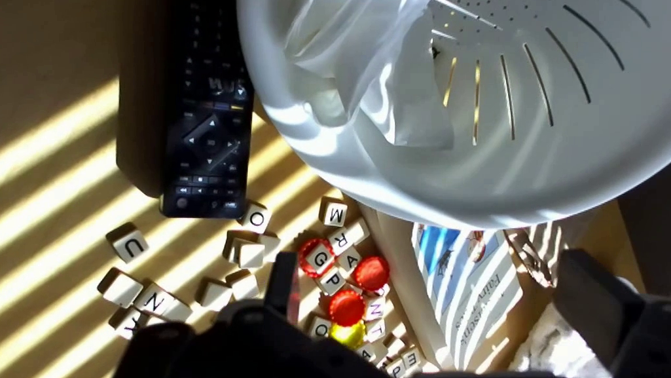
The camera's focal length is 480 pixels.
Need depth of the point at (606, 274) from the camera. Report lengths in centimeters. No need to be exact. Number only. 13
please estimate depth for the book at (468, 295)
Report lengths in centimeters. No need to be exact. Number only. 46
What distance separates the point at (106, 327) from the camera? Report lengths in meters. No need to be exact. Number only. 0.32
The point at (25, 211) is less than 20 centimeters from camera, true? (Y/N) N
